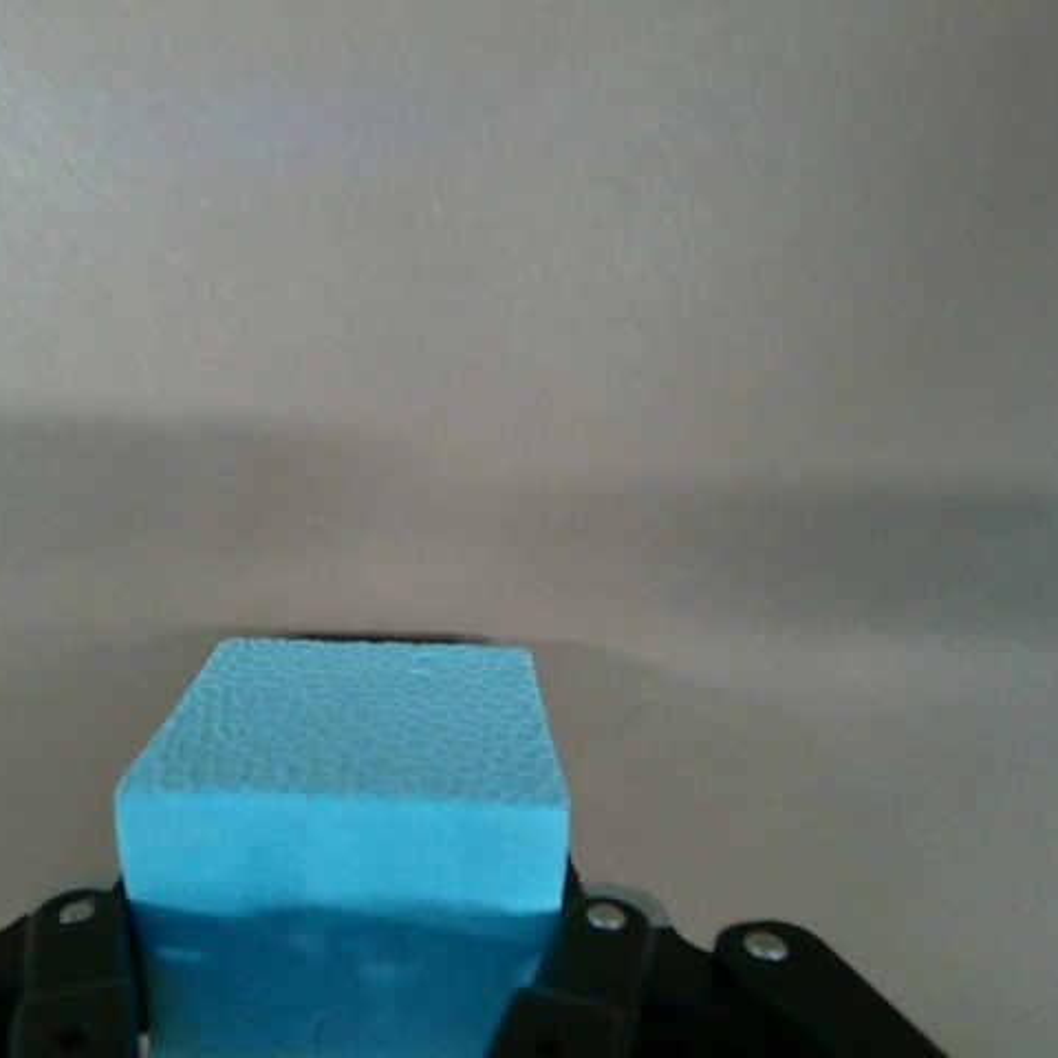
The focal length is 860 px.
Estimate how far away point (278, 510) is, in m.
0.17
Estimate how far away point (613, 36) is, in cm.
15.2
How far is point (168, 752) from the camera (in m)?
0.12
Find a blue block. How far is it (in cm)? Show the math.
Location: (347, 810)
Edges: (120, 848), (567, 848)
Size in the image = 567 − 120 = 447 px
Real size ≈ 5.8 cm
Distance = focal length × real size / size in the image = 860 × 5.8 / 447 = 11.2 cm
